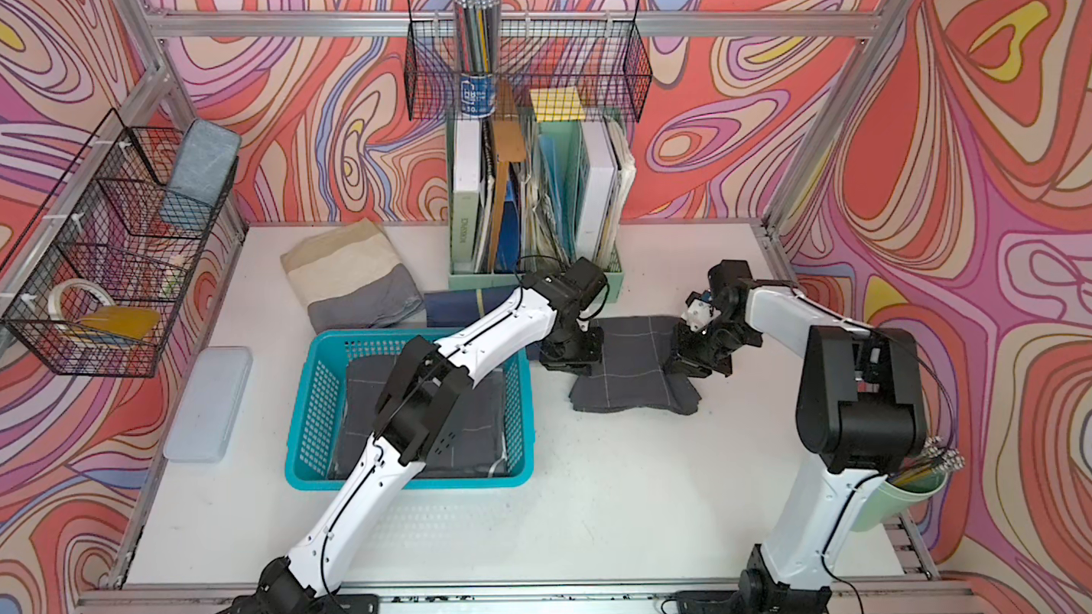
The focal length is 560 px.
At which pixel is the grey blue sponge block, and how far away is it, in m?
(206, 161), 0.824 m
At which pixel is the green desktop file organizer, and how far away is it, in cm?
(533, 191), 95.6 cm
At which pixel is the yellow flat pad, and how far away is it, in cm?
(131, 322), 68.6 cm
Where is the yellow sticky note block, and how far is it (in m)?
(566, 105), 0.940 m
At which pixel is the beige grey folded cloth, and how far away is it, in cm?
(353, 275), 112.3 cm
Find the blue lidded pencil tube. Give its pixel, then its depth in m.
(476, 34), 0.766 m
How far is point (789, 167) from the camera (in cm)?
116.4
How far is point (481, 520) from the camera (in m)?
0.842
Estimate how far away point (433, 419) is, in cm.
63.3
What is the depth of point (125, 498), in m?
0.871
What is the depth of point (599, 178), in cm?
95.7
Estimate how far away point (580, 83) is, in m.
1.028
